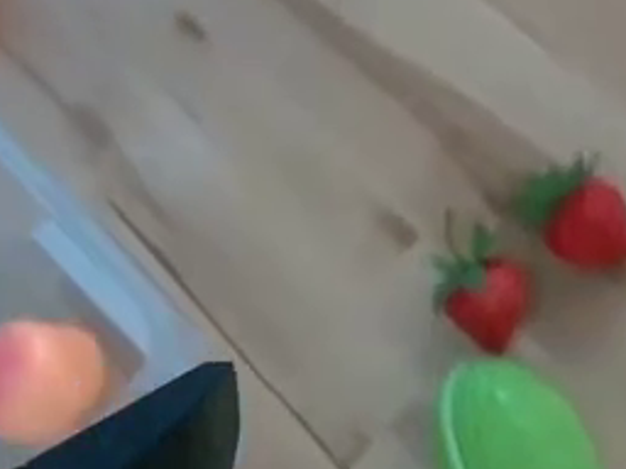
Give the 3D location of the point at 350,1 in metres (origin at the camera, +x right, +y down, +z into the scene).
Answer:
(0.018, -0.101, 0.351)

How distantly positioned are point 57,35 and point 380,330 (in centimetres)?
22.5

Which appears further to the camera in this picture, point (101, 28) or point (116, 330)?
point (101, 28)

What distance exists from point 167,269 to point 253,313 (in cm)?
4.7

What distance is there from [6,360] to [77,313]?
0.050 meters

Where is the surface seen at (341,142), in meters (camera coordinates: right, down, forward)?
(0.013, -0.038, 0.338)

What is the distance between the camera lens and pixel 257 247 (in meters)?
0.342

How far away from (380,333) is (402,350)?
1.1 centimetres

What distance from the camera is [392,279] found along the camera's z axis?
31.5 cm

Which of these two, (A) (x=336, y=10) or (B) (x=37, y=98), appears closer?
(A) (x=336, y=10)

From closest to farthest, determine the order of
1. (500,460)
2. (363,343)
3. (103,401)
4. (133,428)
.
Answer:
(133,428) < (500,460) < (363,343) < (103,401)

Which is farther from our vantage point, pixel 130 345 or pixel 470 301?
pixel 130 345

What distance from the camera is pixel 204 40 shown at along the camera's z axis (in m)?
0.377

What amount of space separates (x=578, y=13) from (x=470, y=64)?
4.7cm

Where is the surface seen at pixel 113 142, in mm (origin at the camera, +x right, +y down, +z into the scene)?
(-90, -42, 384)

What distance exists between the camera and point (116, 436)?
0.083m

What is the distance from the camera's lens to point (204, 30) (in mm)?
378

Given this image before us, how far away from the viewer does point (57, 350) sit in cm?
32.7

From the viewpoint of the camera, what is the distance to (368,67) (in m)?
0.340

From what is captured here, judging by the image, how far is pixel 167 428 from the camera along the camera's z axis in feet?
0.278

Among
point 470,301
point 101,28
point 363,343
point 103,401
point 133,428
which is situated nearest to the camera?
point 133,428

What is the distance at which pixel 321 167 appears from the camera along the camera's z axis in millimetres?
339

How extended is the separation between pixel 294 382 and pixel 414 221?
80mm
